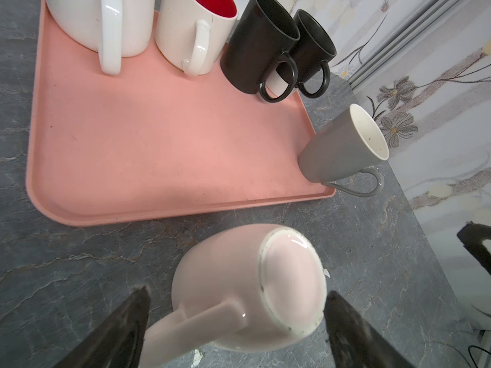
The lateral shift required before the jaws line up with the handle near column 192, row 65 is 47 mm left.
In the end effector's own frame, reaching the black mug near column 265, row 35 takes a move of 41 mm right, 127 mm up and 253 mm forward.
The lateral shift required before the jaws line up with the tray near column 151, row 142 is 85 mm left.
